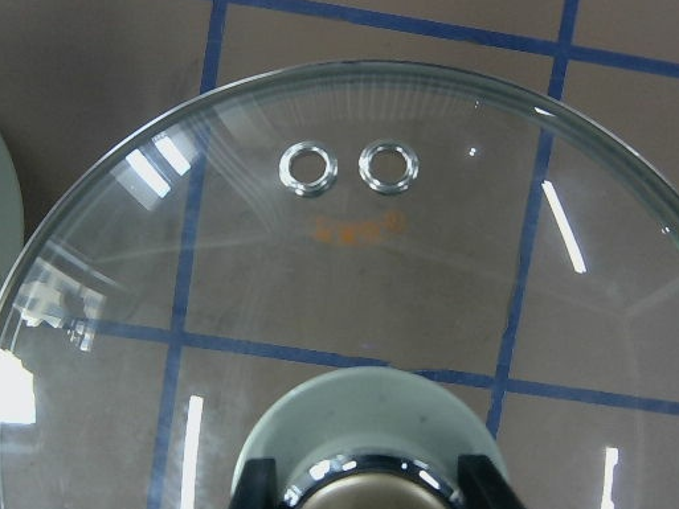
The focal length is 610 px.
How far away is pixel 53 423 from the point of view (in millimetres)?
211

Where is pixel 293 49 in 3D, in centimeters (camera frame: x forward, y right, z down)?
(41.2, -3.1, -13.8)

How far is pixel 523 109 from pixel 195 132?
0.106 meters

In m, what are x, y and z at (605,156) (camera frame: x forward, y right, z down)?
(0.194, 0.083, -0.031)

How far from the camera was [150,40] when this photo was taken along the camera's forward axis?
0.407 m

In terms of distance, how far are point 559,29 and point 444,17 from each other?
79 millimetres

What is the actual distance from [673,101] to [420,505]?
40.3 centimetres

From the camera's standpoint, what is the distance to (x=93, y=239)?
208 mm

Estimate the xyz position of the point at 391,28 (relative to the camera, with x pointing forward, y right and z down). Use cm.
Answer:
(41.4, 3.5, -15.2)

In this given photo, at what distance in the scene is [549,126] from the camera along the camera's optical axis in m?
0.195

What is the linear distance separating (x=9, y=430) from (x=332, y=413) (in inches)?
4.75

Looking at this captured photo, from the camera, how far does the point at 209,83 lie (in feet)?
1.352

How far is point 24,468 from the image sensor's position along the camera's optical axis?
0.202 m

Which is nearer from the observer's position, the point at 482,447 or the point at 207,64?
the point at 482,447

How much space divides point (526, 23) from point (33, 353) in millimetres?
367

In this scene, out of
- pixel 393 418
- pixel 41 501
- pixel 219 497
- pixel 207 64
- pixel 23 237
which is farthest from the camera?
pixel 207 64

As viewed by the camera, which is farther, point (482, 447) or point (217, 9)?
point (217, 9)

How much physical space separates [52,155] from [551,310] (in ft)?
1.143

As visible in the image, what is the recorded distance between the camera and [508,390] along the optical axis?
0.447 m

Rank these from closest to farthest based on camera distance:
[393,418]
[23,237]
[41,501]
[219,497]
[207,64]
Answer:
[393,418]
[41,501]
[219,497]
[23,237]
[207,64]

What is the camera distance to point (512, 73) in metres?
0.423

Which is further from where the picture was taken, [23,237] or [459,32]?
[459,32]

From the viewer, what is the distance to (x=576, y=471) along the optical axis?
39.9 cm
